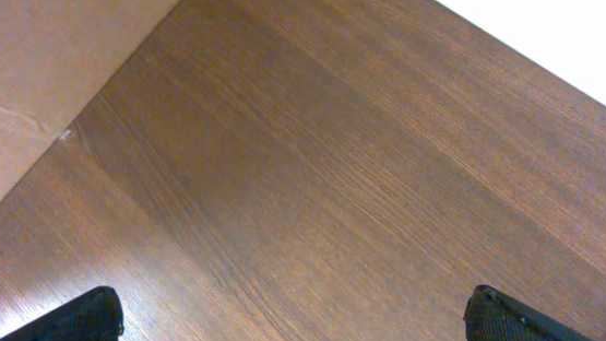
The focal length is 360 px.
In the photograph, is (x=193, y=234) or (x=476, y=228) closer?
(x=476, y=228)

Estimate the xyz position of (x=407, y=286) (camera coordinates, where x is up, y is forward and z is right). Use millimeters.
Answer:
(-124, 375, 111)

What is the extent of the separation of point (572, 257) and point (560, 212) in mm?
46

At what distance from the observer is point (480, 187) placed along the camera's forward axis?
38.6 centimetres

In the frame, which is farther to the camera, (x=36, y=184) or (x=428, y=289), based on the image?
(x=36, y=184)

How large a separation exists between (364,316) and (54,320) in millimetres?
348

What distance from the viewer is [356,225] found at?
0.395 metres

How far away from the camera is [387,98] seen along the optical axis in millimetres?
421

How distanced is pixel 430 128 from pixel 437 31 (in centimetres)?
12.3

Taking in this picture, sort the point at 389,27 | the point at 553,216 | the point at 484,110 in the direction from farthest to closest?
1. the point at 389,27
2. the point at 484,110
3. the point at 553,216

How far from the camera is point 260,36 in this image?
1.517ft

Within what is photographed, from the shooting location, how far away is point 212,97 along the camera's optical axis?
453mm

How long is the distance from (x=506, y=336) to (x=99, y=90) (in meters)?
0.533

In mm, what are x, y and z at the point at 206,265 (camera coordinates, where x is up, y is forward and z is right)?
(-110, 409, -112)

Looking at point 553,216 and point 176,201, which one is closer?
point 553,216

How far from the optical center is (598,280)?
0.352 metres

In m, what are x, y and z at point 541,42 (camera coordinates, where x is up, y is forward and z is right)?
(0.138, 0.383, 0.256)

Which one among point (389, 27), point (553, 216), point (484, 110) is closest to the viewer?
point (553, 216)

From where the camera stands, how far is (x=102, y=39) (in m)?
0.435

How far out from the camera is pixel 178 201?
430 millimetres

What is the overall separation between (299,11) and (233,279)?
13.54 inches

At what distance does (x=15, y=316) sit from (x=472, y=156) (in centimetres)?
58.0

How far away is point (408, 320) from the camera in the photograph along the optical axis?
0.368 metres
